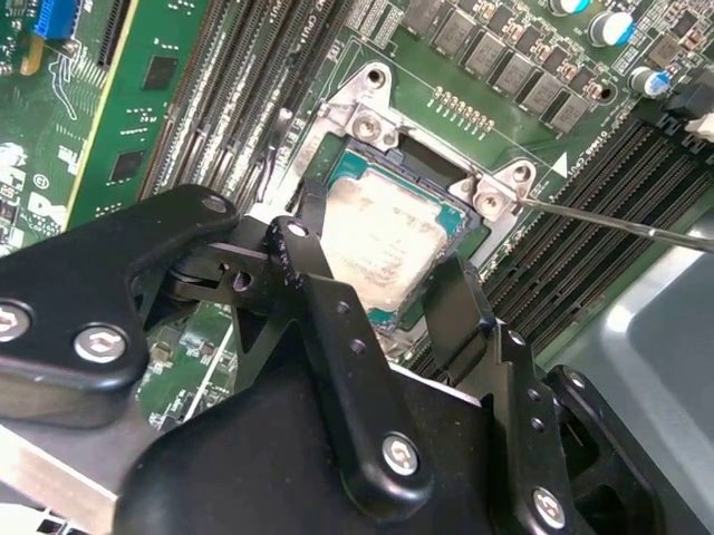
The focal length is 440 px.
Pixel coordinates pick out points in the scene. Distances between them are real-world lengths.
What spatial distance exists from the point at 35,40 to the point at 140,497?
0.433ft

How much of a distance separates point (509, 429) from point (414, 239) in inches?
3.13

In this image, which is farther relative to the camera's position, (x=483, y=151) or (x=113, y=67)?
(x=483, y=151)

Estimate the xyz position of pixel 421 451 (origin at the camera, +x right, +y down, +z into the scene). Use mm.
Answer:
(10, 27, 64)

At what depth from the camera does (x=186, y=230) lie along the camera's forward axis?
3.55 inches

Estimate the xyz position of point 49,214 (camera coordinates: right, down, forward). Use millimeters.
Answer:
(-111, -18, 159)

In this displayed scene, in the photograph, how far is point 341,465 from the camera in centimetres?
6.2

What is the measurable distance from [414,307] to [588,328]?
6.9cm

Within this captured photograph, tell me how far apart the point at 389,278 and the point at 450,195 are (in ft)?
0.115

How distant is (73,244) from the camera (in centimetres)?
7.2

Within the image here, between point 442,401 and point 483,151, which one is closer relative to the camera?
point 442,401

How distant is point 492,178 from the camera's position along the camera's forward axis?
0.463 feet

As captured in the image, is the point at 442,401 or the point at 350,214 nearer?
the point at 442,401

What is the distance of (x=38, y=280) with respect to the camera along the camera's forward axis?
2.46 inches

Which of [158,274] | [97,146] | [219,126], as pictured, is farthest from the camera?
[219,126]

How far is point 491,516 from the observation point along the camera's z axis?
0.221 feet

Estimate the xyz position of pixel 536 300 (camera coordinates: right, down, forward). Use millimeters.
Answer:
(68, 13, 166)

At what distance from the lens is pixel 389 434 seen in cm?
6.4

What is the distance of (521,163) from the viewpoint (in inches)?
5.57

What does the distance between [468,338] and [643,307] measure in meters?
0.082

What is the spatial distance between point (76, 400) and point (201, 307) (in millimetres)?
124

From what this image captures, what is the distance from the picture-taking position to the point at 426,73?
0.131m

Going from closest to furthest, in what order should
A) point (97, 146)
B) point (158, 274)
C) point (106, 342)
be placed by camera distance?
1. point (106, 342)
2. point (158, 274)
3. point (97, 146)
